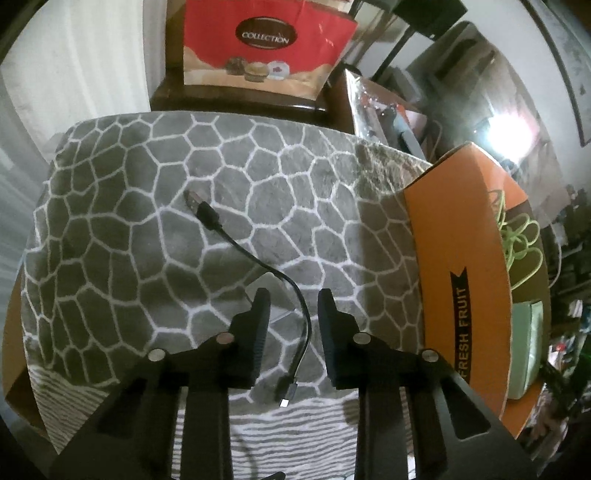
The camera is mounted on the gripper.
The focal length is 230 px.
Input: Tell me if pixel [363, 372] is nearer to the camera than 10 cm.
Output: yes
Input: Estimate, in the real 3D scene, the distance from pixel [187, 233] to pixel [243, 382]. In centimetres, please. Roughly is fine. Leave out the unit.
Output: 11
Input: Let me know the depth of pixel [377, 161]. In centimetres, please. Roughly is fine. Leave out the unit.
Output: 22
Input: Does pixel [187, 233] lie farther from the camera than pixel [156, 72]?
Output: no
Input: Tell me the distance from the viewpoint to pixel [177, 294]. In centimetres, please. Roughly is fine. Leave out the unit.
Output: 13
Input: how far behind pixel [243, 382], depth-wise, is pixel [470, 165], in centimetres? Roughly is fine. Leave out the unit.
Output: 7
